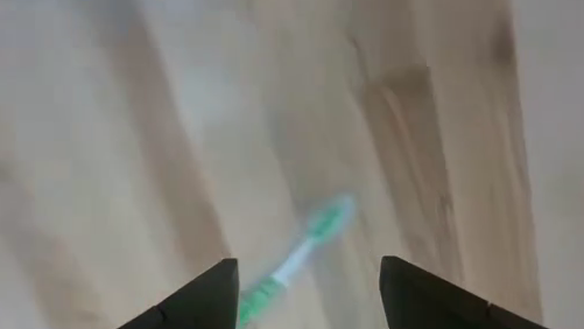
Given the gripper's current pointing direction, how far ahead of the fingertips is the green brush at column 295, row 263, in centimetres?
About 10.4 centimetres, forward only.

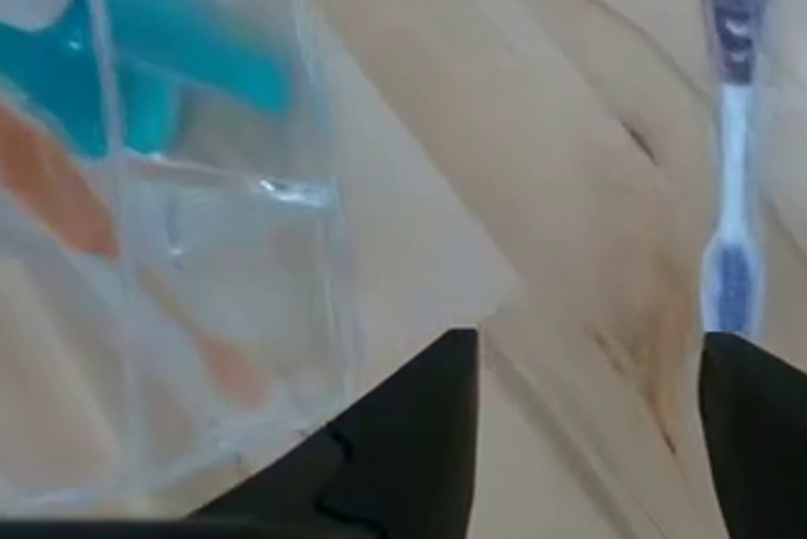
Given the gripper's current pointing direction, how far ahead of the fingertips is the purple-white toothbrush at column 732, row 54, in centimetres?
About 9.5 centimetres, forward only.

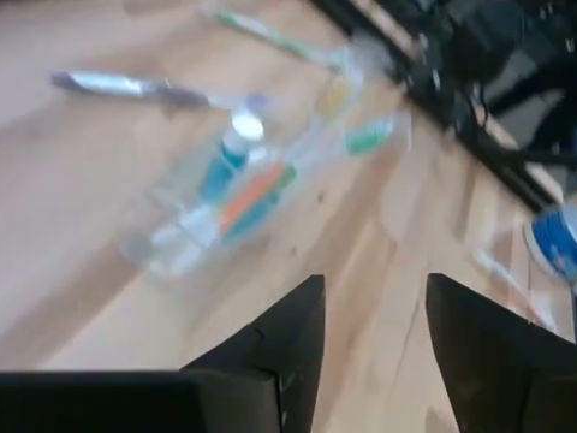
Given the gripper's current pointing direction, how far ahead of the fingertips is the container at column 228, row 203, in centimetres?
About 13.0 centimetres, forward only.

